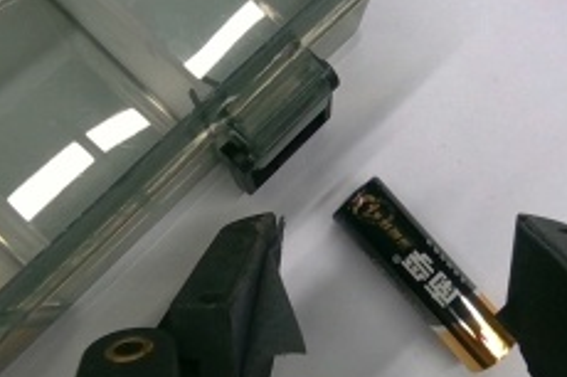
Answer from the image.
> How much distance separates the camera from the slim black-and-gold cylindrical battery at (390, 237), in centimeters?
Maybe 11.6 cm.
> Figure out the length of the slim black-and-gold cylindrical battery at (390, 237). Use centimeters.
Roughly 4.8 cm.
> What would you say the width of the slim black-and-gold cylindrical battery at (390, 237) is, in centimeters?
Probably around 1.1 cm.
